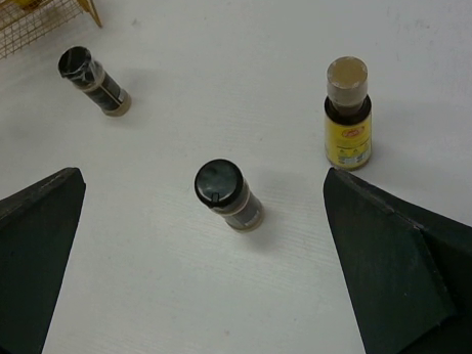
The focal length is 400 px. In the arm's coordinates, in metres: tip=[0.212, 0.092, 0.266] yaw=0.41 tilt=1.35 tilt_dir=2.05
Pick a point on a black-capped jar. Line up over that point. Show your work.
Black-capped jar: pixel (225, 191)
Going straight down, the gripper lands at: (291, 269)
Gap right in the picture ≈ -0.034 m
Gap up in the picture ≈ 0.047 m
Picture right, in the arm's axes = (cos(yaw), sin(yaw)) = (cos(0.41), sin(0.41)) = (0.917, 0.399)
Picture up, in the arm's axes = (-sin(yaw), cos(yaw)) = (-0.399, 0.917)
Move = gap right · picture right + gap up · picture up = -0.034 · (0.917, 0.399) + 0.047 · (-0.399, 0.917) = (-0.050, 0.030) m
New position = tip + move = (0.212, 0.092) + (-0.050, 0.030) = (0.162, 0.122) m
Length of the move = √((-0.050)² + 0.030²) = 0.058 m
Lined up before moving (within 0.02 m)? 0.058 ≥ 0.02, so no
